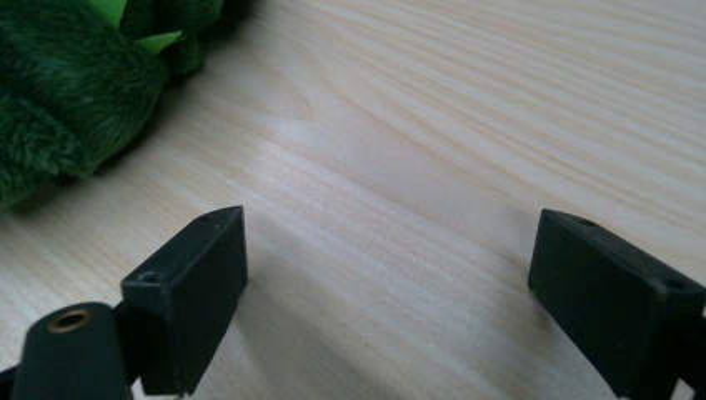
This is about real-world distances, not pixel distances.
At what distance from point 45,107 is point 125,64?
0.025 meters

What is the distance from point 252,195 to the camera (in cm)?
11.6

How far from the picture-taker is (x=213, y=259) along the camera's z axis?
0.234 feet

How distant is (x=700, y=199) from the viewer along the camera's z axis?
0.114 meters

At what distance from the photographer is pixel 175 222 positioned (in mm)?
112

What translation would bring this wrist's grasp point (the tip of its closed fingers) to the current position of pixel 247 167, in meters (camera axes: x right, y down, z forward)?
(-0.044, -0.017, 0.009)

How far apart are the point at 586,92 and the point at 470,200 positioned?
70mm

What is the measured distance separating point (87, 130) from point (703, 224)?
0.188m

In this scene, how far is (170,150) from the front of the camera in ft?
0.410

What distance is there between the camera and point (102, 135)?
110mm

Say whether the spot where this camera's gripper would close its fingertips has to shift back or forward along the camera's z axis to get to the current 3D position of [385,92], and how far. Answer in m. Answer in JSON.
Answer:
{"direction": "forward", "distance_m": 0.026}

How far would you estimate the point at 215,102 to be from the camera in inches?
5.34

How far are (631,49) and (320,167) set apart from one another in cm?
13.9

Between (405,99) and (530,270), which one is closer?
(530,270)

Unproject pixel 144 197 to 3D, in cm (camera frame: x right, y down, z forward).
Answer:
(-6.7, -0.1, 11.6)

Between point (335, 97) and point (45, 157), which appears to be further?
point (335, 97)

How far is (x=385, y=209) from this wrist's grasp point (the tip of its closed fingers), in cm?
0.4

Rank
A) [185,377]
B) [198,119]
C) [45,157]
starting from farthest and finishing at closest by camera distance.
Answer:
[198,119], [45,157], [185,377]

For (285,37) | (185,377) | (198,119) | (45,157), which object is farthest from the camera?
(285,37)

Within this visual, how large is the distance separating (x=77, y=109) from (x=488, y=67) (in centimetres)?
14.2

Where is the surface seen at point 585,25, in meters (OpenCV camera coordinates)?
(0.101, -0.076, 0.157)

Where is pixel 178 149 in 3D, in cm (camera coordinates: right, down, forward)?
(-6.0, -1.8, 12.5)

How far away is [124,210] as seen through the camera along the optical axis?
114mm

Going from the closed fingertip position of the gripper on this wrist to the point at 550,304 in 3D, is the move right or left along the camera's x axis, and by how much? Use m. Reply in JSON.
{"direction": "right", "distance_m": 0.037}

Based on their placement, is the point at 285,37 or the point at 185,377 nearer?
the point at 185,377

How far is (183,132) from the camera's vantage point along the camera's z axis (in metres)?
0.129

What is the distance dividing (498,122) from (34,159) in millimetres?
144
